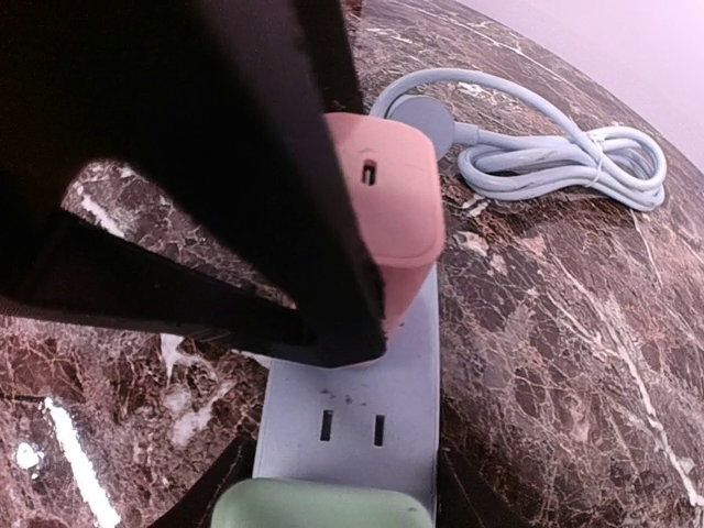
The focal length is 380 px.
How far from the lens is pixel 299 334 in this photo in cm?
6.6

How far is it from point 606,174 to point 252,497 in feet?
0.765

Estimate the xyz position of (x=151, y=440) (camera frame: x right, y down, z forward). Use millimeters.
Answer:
(-59, 55, 98)

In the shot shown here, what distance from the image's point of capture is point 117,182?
156 mm

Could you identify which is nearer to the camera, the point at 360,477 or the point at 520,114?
the point at 360,477

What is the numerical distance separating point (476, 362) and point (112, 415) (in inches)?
5.03

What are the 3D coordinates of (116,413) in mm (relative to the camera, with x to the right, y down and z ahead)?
(-73, 48, 101)

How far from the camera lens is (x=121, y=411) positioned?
0.102 m

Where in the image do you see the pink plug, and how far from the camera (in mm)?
[397,197], 65 mm

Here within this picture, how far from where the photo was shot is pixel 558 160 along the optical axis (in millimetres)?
182

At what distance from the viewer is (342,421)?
0.276ft

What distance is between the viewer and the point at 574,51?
0.369 metres

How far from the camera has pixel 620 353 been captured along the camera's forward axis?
13.8 cm

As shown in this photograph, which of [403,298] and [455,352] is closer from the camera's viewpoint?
[403,298]

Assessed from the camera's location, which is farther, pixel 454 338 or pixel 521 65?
pixel 521 65

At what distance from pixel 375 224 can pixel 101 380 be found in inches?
4.24

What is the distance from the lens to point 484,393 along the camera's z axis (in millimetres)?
123

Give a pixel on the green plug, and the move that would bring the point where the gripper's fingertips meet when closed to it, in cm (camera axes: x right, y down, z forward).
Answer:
[319,508], offset (-0.4, -0.7, -3.5)

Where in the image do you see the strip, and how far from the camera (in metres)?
(352, 403), 0.087 metres

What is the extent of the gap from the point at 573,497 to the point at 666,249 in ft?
0.610
